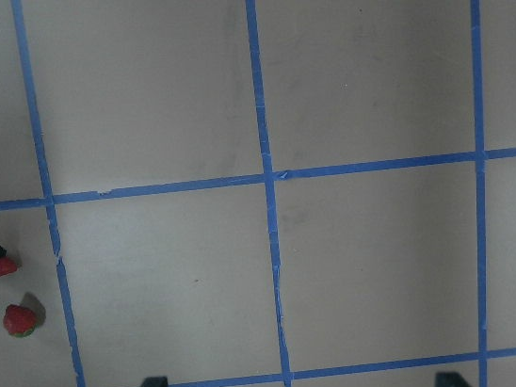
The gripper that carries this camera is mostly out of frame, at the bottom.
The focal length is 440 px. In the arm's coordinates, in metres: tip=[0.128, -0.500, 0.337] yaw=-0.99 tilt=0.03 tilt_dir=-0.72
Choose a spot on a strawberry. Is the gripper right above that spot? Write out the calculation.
Strawberry: pixel (21, 319)
Spot straight below the gripper: (271, 249)
Error right in the picture ≈ -0.276 m
Error up in the picture ≈ -0.067 m
Picture right, in the arm's axes = (cos(yaw), sin(yaw)) = (cos(-0.99), sin(-0.99)) = (0.549, -0.836)
Picture up, in the arm's axes = (-sin(yaw), cos(yaw)) = (0.836, 0.549)
Move = error right * picture right + error up * picture up = -0.276 * (0.549, -0.836) + (-0.067) * (0.836, 0.549) = (-0.208, 0.194) m
New position = tip + move = (0.128, -0.500) + (-0.208, 0.194) = (-0.080, -0.306) m
Length of the move = sqrt((-0.208)^2 + 0.194^2) = 0.284 m
Lined up (within 0.02 m)? 0.284 >= 0.02, so no
